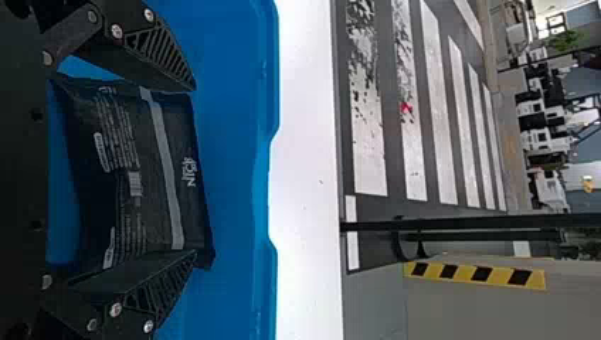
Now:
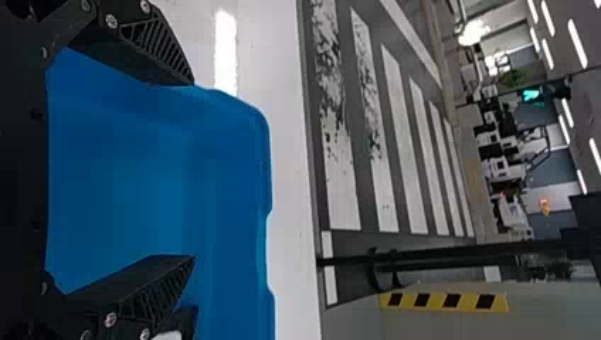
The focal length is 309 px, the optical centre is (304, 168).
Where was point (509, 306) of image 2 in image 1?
[546, 284]
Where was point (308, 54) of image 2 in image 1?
[338, 3]
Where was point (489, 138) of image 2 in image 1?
[532, 107]
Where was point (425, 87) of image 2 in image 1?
[465, 47]
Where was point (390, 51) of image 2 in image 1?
[429, 5]
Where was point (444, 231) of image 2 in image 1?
[475, 203]
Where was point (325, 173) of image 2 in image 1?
[352, 134]
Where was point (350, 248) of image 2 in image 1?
[375, 215]
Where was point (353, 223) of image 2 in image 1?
[380, 188]
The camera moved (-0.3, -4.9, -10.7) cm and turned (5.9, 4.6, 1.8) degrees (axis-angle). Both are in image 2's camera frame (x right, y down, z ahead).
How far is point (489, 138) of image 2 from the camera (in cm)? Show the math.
Same point in image 1: (532, 107)
Lens distortion: small
Corrected for the turn = (532, 107) rotated by (-5.9, -4.6, -1.8) degrees = (491, 136)
Shift in x = 491 - 489 = 2 px, too small to triangulate
Depth by eye: about 706.4 cm
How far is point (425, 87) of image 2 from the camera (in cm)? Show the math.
Same point in image 1: (465, 47)
Lens distortion: small
Corrected for the turn = (465, 47) rotated by (-5.9, -4.6, -1.8) degrees = (427, 82)
Shift in y = 82 - 87 = -5 px, too small to triangulate
Depth by eye: about 522.7 cm
